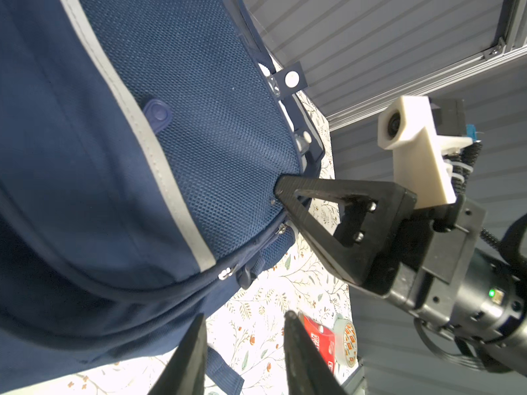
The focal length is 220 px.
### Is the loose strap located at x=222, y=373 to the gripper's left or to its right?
Left

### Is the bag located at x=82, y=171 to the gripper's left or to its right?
Left

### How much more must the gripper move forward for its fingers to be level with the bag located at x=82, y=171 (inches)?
0.9 in

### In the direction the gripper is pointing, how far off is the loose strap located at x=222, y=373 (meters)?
0.092 m

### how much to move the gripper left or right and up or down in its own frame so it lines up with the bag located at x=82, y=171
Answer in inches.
Left: 2.5 in, up: 2.2 in

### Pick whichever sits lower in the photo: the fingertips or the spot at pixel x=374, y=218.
The fingertips

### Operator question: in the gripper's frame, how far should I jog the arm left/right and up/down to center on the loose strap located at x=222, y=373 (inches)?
Left: 1.0 in, down: 8.5 in

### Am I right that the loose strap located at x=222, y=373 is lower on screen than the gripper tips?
Yes

